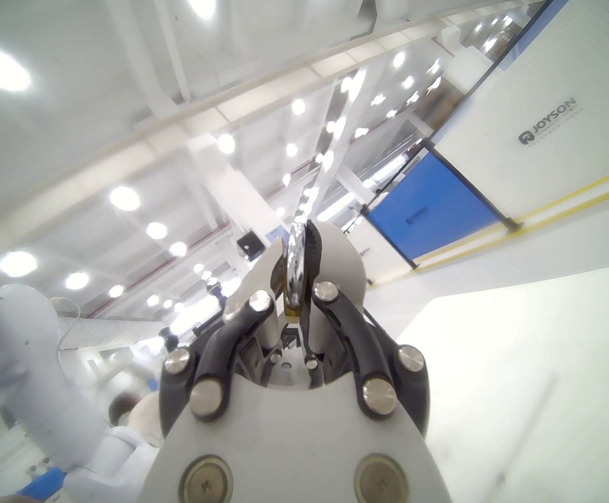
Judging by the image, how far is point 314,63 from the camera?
136.90 inches

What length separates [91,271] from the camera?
4100 mm

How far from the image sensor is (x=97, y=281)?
4409mm

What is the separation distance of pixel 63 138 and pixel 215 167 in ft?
5.65

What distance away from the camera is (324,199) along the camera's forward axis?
22.855 feet

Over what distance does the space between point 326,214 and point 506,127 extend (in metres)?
5.43

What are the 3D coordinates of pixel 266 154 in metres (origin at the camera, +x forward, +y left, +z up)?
(4.650, 0.658, 1.811)

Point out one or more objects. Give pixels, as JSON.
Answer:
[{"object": "lock", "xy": [296, 269]}]

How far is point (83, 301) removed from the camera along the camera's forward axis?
14.780ft

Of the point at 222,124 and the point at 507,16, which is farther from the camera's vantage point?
the point at 507,16

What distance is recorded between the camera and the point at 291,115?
13.885 ft

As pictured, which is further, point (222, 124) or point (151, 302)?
point (151, 302)

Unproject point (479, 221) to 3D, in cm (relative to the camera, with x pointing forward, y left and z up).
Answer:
(224.2, -184.6, 22.1)

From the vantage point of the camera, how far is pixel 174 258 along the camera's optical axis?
5565 millimetres

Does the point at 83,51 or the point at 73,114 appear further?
the point at 73,114

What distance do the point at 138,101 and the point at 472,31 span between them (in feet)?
24.51

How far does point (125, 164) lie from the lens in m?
2.60

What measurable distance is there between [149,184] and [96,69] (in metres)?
1.62
